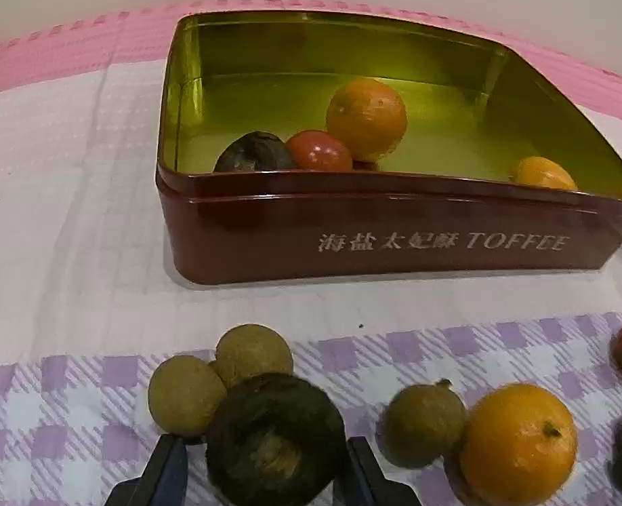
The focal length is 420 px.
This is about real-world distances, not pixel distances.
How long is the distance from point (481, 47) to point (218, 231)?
0.258m

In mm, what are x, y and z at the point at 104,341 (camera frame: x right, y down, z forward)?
(-74, 30, 135)

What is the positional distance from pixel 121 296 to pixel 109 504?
9.1 cm

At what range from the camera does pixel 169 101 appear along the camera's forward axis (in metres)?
0.158

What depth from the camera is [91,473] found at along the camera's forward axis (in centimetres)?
10.4

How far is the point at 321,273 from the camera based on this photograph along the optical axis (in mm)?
163

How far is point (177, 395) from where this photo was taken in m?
0.108

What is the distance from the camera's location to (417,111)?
10.43 inches

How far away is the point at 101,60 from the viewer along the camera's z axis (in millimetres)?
289

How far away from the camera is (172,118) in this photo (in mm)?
162

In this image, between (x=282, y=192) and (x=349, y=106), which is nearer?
(x=282, y=192)

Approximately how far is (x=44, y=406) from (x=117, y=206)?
9.8 cm

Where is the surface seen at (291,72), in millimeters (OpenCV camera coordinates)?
(-11, -128, 275)

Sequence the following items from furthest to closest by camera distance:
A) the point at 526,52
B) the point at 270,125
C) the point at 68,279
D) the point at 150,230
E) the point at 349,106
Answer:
the point at 526,52
the point at 270,125
the point at 349,106
the point at 150,230
the point at 68,279

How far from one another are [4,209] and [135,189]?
0.244 feet

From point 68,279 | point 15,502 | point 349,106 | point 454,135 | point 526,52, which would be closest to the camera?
point 15,502

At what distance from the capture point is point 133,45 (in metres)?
0.306

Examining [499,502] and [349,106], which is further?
[349,106]

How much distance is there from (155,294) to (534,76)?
27.8cm

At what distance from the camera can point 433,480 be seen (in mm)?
118

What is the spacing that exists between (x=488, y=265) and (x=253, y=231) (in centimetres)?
10.7

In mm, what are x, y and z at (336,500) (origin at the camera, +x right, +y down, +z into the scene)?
(9, 74, 111)

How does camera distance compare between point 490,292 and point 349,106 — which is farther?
point 349,106
